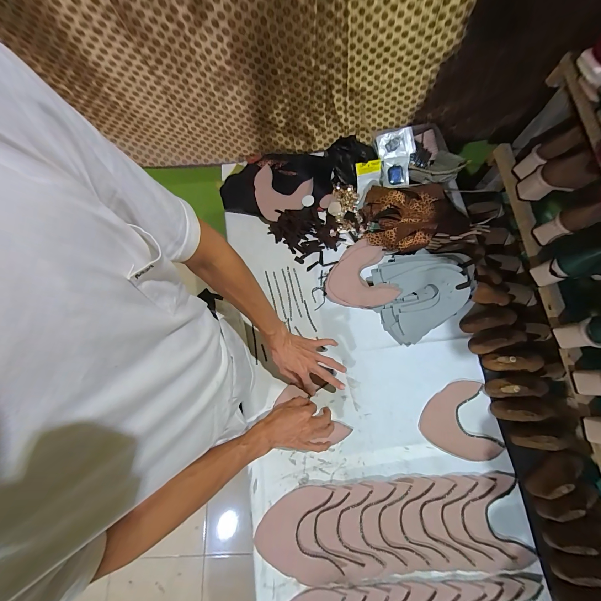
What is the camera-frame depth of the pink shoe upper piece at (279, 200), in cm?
75.7
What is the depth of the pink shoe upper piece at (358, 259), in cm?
70.3
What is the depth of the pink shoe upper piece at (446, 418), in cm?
61.1
